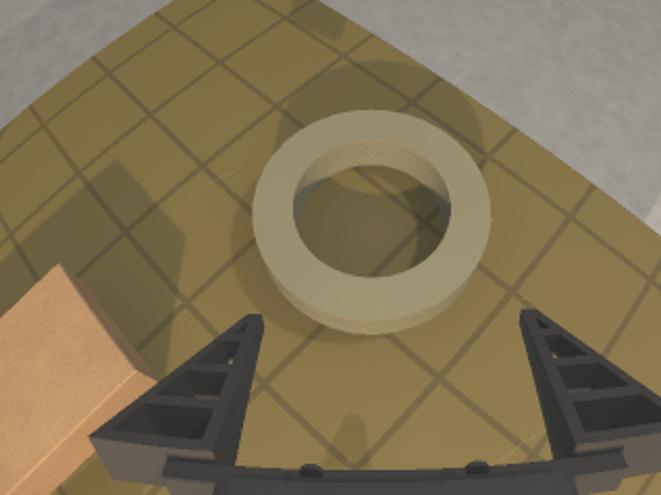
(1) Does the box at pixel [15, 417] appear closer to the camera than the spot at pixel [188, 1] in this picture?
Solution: yes
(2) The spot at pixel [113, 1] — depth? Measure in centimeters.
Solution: around 174.5 centimeters
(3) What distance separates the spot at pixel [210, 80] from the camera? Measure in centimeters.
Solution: around 32.6 centimeters
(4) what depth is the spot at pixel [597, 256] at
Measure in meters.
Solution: around 0.260 meters
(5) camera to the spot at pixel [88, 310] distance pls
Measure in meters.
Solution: around 0.227 meters
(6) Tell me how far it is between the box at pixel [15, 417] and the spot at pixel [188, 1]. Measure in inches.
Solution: around 12.0 inches
